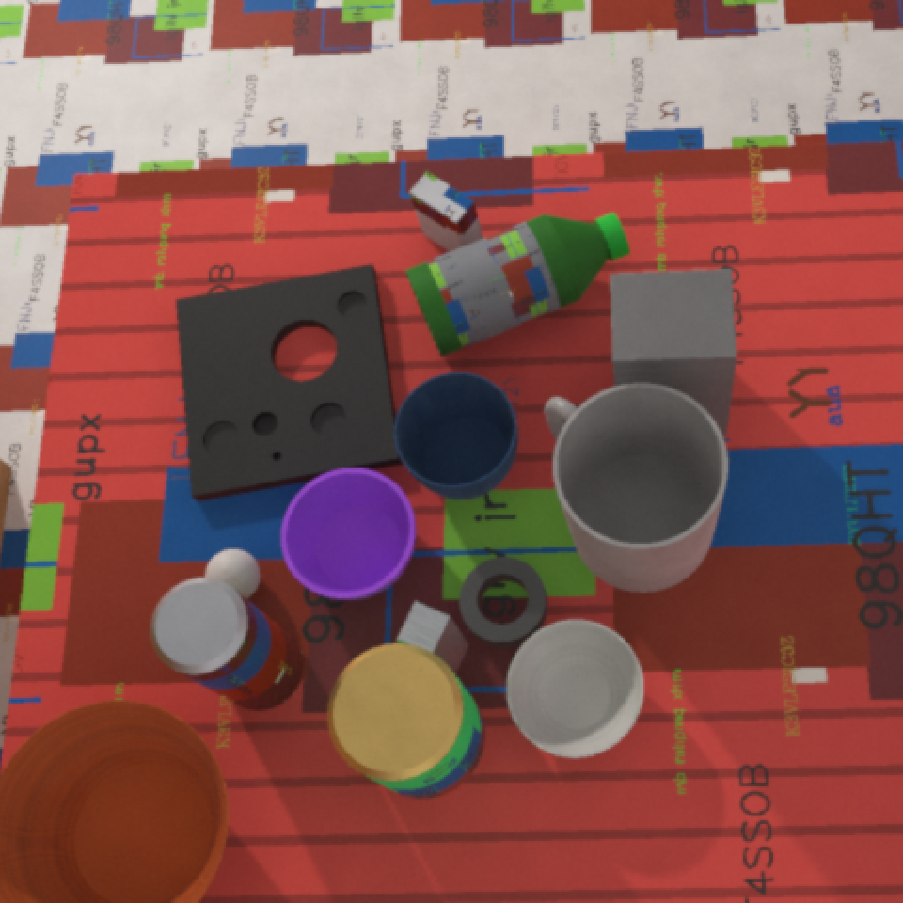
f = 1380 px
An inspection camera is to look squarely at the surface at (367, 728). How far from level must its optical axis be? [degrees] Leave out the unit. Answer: 90
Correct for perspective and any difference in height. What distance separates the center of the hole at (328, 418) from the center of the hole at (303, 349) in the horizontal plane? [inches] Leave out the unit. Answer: 2.1
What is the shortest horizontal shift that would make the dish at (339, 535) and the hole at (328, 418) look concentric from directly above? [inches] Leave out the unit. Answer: 3.4
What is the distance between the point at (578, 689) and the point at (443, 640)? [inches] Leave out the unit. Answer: 4.1
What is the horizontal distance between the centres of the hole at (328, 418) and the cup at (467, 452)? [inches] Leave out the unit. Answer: 3.7
